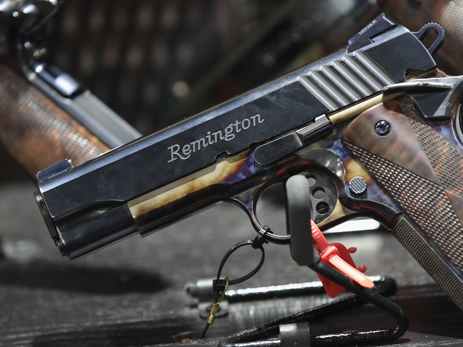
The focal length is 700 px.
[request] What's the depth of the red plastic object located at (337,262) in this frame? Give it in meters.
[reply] approx. 0.273 meters
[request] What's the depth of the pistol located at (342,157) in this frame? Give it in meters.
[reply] approx. 0.286 meters
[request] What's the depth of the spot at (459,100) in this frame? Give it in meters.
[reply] approx. 0.284 meters
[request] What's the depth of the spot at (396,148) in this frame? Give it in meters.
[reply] approx. 0.278 meters
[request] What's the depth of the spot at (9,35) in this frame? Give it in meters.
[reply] approx. 0.392 meters
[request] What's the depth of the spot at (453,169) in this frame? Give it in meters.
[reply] approx. 0.271 meters
